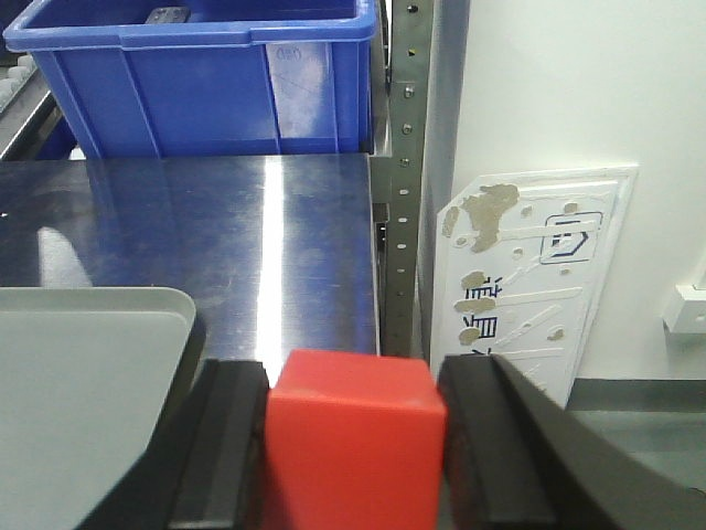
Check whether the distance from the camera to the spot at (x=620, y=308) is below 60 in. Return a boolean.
true
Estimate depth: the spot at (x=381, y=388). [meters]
roughly 0.101 m
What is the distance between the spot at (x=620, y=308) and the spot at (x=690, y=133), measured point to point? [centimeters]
roughly 37.4 cm
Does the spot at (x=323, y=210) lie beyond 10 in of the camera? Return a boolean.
true
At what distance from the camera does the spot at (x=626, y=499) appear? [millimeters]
roughly 65 mm
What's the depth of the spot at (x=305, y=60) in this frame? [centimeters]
roughly 54.9 cm
